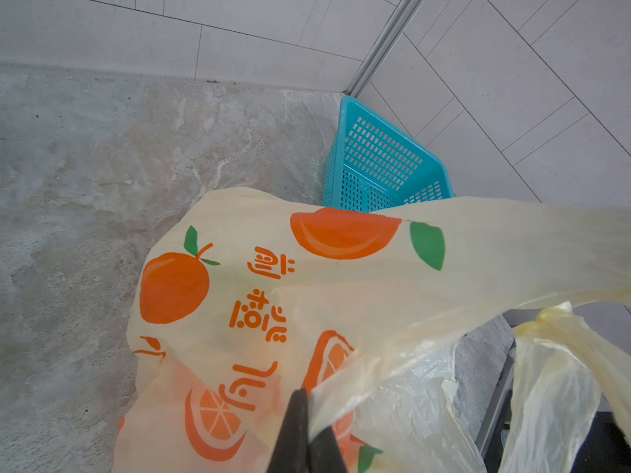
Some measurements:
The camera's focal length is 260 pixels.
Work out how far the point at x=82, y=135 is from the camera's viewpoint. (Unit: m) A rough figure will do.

Approximately 0.32 m.

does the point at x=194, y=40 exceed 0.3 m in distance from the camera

Yep

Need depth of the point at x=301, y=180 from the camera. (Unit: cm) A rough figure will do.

48 cm or so.

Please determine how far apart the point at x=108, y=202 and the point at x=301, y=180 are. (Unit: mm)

Around 290 mm.

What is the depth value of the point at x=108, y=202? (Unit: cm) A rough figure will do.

I'd estimate 29 cm.

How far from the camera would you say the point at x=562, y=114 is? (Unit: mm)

Depth: 539 mm.

